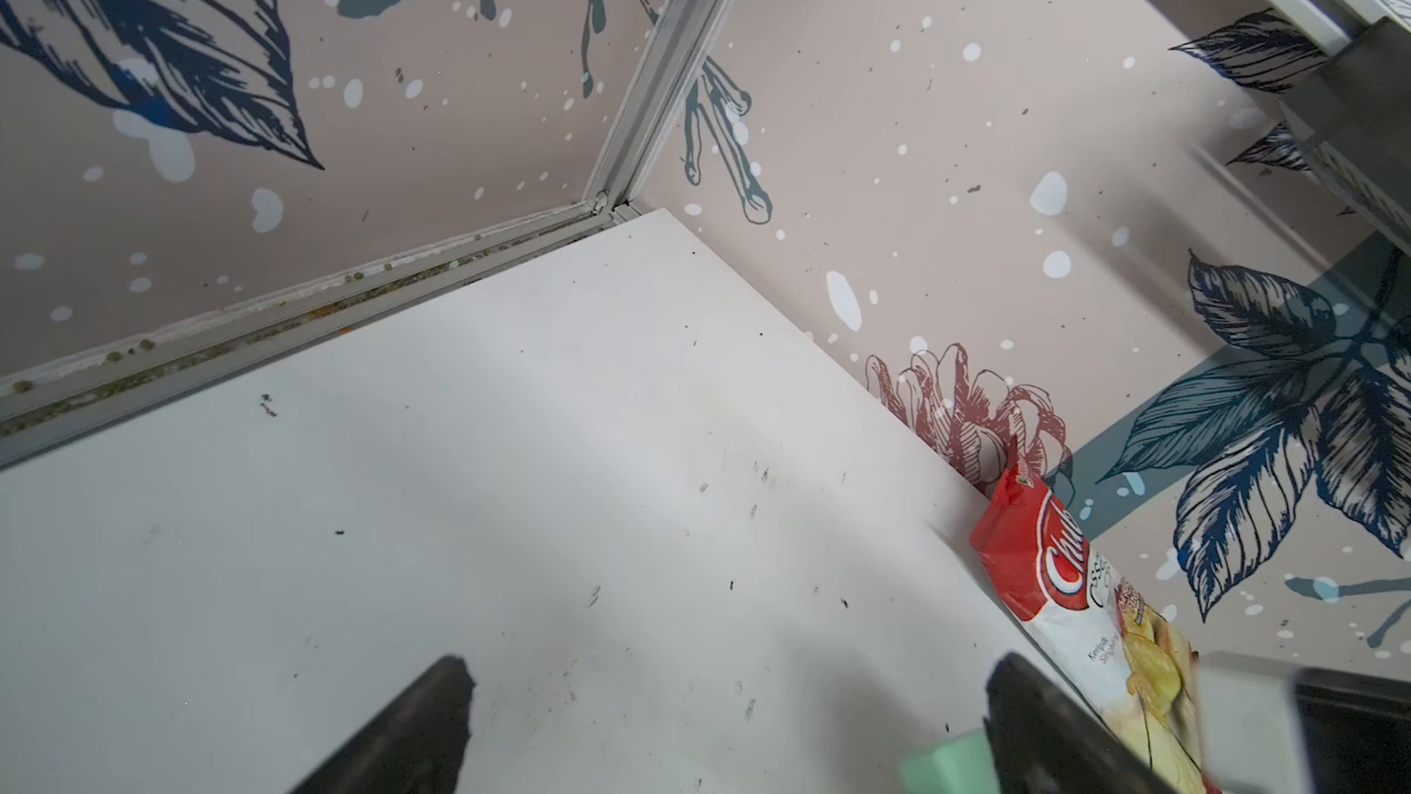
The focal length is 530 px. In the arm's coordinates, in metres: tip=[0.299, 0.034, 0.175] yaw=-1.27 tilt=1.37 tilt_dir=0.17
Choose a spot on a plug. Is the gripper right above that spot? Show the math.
Plug: pixel (948, 765)
Where the gripper would land: below the image
Gap right in the image ≈ 0.156 m
Gap up in the image ≈ 0.028 m
Image right, in the arm's axes = (cos(yaw), sin(yaw)) = (cos(-1.27), sin(-1.27)) = (0.296, -0.955)
Image up, in the arm's axes = (-sin(yaw), cos(yaw)) = (0.955, 0.296)
Move = gap right · image right + gap up · image up = 0.156 · (0.296, -0.955) + 0.028 · (0.955, 0.296) = (0.073, -0.141) m
Goal = tip + move = (0.299, 0.034) + (0.073, -0.141) = (0.372, -0.107) m
Distance to move = √(0.073² + (-0.141)²) = 0.159 m
Lined up (within 0.02 m)? 0.159 ≥ 0.02, so no
